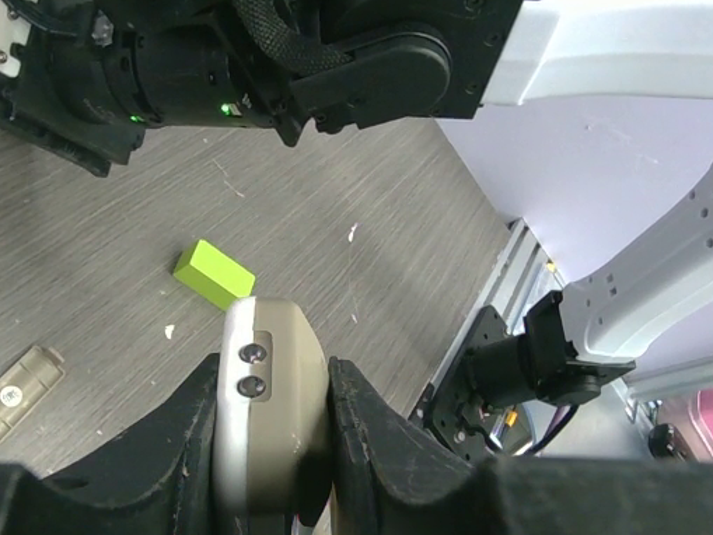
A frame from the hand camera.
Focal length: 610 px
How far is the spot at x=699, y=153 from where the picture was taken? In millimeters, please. About 733 mm
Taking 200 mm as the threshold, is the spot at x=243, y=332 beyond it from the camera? No
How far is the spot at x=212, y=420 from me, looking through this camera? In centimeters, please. About 10.1 cm
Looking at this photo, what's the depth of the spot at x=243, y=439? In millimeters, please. About 98 mm
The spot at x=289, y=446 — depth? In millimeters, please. About 98 mm
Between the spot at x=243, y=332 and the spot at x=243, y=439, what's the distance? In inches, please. About 0.9 in
